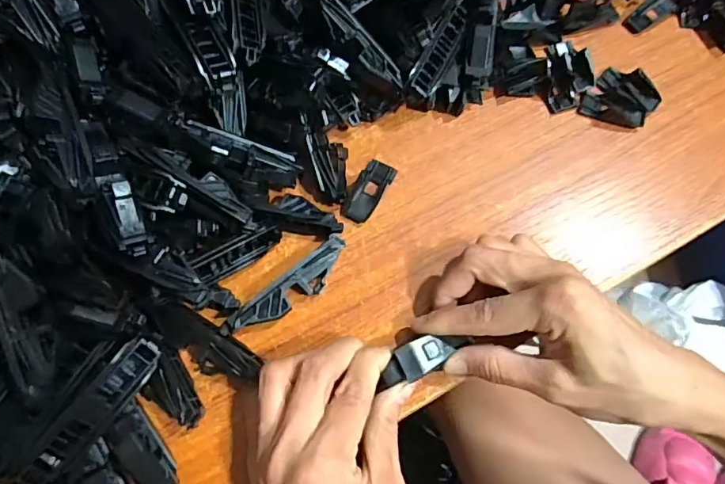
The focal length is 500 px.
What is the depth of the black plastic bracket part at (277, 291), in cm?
27.9
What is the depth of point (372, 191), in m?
0.307
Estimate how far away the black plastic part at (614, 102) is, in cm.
33.5
